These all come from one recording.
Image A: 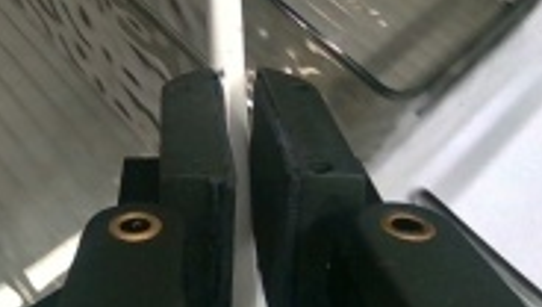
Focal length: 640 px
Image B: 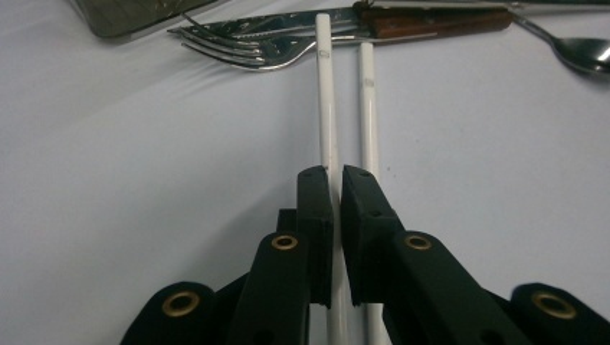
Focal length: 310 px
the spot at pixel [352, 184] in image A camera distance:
8.0 cm.
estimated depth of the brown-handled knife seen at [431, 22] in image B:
18.4 cm.
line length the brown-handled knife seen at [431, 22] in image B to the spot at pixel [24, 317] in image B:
23.1 cm.
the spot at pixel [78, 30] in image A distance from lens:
23.5 cm.
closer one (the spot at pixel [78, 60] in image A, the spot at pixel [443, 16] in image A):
The spot at pixel [78, 60] in image A.
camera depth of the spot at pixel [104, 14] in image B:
14.5 cm.
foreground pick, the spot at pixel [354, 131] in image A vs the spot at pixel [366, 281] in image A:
The spot at pixel [366, 281] in image A.
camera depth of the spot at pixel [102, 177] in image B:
12.7 cm.
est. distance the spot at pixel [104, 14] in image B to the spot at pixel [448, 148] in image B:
17.7 cm.
